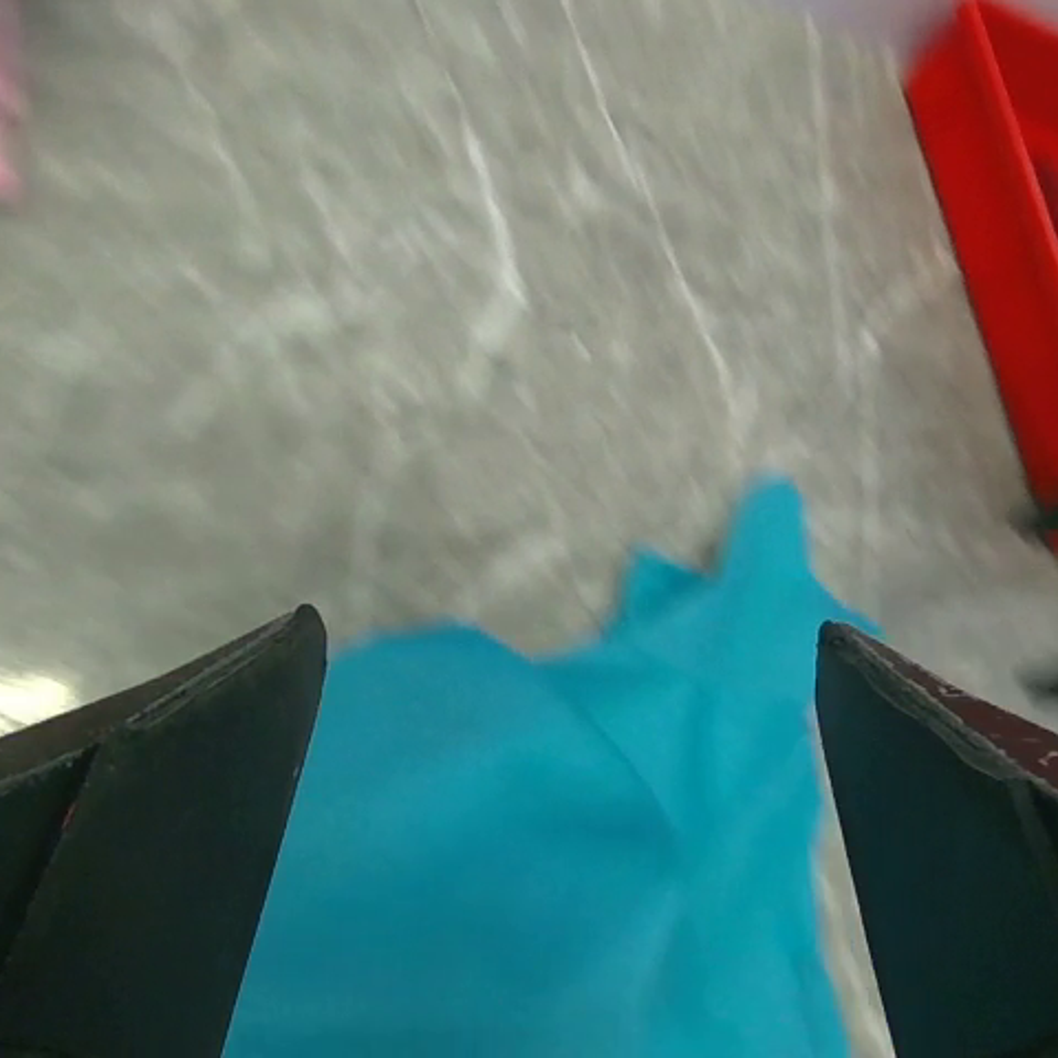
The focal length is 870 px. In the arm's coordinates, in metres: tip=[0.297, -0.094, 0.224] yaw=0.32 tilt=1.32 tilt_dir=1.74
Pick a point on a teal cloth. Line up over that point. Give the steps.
Teal cloth: pixel (547, 854)
Where the gripper would land: (297, 768)
Offset right in the picture: about 0.084 m
Offset up in the picture: about -0.028 m
Picture right, in the arm's axes = (cos(yaw), sin(yaw)) = (cos(0.32), sin(0.32)) = (0.949, 0.315)
Picture up, in the arm's axes = (-sin(yaw), cos(yaw)) = (-0.315, 0.949)
Move = offset right * picture right + offset up * picture up = 0.084 * (0.949, 0.315) + (-0.028) * (-0.315, 0.949) = (0.089, 0.000) m
New position = tip + move = (0.297, -0.094) + (0.089, 0.000) = (0.386, -0.094) m
Distance to move = sqrt(0.089^2 + 0.000^2) = 0.089 m
Lined up to begin with (within 0.02 m)? 0.089 >= 0.02, so no
